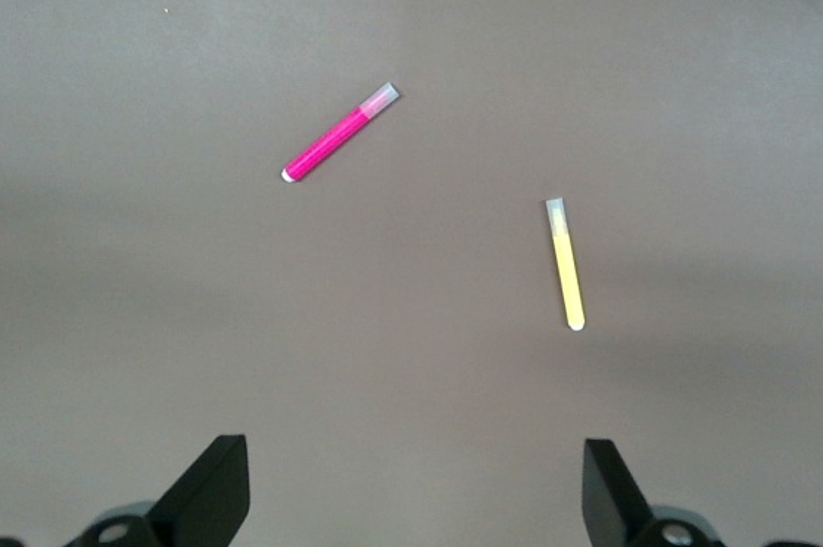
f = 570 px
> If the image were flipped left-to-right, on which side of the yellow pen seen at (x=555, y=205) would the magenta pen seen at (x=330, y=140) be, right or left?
right
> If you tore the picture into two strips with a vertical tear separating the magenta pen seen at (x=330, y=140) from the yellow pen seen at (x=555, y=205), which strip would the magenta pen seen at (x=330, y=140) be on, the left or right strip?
left
